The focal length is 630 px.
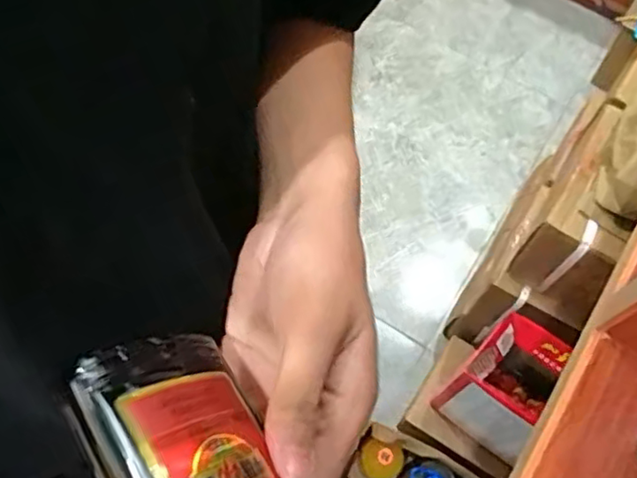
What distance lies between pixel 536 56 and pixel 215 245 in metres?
1.794

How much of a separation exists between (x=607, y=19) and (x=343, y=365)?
1914mm

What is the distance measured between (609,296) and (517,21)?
1622 millimetres

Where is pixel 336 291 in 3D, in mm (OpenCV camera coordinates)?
(8, 22, 255)

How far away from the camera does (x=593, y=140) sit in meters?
0.924

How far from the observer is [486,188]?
1.668m

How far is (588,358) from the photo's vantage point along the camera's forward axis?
18.67 inches

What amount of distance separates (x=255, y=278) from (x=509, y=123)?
1596 mm

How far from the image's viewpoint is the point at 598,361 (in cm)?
47.0

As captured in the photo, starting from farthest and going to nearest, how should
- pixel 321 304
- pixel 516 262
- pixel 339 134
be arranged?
pixel 516 262
pixel 339 134
pixel 321 304

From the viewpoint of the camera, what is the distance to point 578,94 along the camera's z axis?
1.796 meters

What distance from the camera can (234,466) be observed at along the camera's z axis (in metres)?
0.220

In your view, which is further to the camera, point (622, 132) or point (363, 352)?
point (622, 132)

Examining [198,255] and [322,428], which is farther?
[198,255]

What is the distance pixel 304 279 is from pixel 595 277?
2.781ft

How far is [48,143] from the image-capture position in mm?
221

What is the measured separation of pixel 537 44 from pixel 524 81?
0.126m

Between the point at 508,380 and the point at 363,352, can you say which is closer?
the point at 363,352

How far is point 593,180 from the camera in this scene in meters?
0.880

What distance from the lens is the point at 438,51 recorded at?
6.034ft

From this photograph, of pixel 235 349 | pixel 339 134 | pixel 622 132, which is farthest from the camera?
pixel 622 132

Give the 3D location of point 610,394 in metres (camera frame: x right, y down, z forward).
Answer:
(0.222, 0.118, 0.459)

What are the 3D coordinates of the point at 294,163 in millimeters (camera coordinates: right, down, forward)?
(-11, -36, 313)
